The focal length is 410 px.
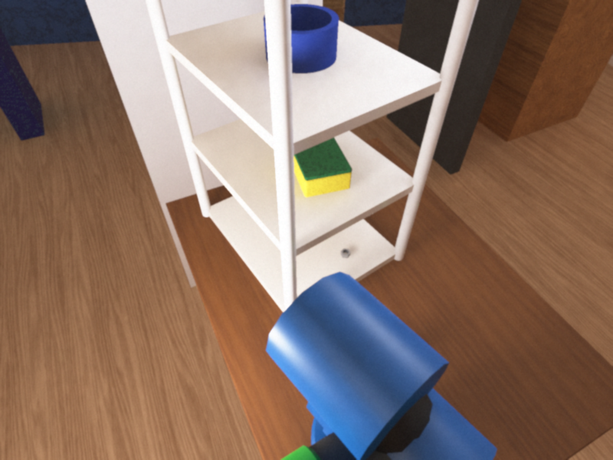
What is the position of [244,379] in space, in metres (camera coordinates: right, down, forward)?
(-0.092, 0.224, 0.610)

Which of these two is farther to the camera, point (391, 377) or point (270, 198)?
point (270, 198)

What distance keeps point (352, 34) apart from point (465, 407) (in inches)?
21.98

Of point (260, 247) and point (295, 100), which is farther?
point (260, 247)

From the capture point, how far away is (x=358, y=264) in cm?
73.6

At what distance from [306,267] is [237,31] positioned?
39.2cm

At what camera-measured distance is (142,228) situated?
1823mm

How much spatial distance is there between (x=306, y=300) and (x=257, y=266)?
45.7 centimetres

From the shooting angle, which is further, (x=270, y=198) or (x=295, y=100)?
(x=270, y=198)

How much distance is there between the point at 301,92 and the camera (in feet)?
1.57

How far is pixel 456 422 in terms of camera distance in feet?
0.97

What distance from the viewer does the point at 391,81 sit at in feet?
1.63

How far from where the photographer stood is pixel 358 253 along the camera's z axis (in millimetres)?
753

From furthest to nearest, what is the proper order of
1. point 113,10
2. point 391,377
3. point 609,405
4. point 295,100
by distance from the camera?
1. point 113,10
2. point 609,405
3. point 295,100
4. point 391,377

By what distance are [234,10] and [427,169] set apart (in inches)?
26.64

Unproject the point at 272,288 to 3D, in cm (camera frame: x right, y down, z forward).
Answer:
(-5.8, 10.0, 70.0)

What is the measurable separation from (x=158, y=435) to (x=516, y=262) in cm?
148.7

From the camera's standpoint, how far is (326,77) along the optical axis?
503 millimetres

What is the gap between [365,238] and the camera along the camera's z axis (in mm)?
777

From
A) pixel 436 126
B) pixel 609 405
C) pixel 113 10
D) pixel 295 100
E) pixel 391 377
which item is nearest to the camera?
pixel 391 377

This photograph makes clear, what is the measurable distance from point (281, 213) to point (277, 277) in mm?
269

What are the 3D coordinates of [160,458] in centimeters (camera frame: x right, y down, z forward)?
(-43.3, 67.6, 121.2)

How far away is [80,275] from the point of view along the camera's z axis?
64.93 inches
